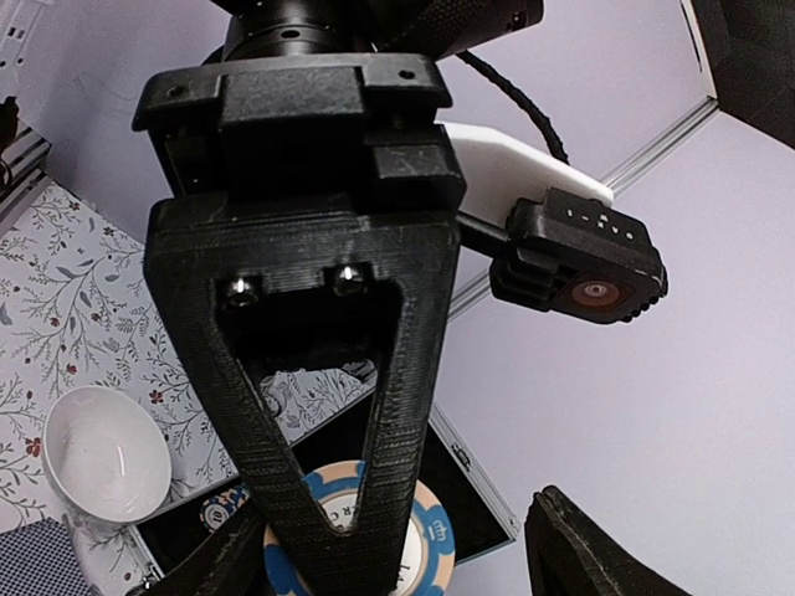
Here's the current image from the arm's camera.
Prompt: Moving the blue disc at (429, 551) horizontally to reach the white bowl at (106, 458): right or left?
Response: Left

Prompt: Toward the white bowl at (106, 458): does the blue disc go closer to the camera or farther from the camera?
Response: Farther

